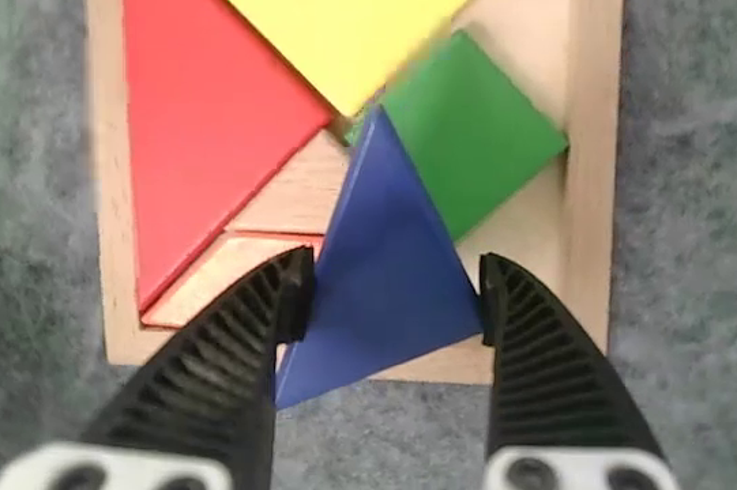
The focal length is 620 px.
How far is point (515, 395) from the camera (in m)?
0.088
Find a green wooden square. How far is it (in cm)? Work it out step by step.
Location: (473, 135)
Edge pixels: (411, 74), (514, 193)
Apparent span = √((514 − 411)² + (193 − 74)²) = 157 px
True span ≈ 3.5 cm
Depth = focal length × true span ÷ apparent span = 620 × 3.5 ÷ 157 = 13.8 cm
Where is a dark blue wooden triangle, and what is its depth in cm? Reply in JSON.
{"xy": [383, 279], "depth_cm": 11.4}
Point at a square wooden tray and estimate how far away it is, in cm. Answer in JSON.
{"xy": [601, 116], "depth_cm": 13.3}
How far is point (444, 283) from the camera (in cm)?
11.4
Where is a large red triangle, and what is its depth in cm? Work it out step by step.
Location: (202, 116)
Edge pixels: (128, 109), (320, 100)
Apparent span = √((320 − 128)² + (109 − 100)²) = 192 px
True span ≈ 4.7 cm
Depth = focal length × true span ÷ apparent span = 620 × 4.7 ÷ 192 = 15.2 cm
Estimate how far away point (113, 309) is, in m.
0.155
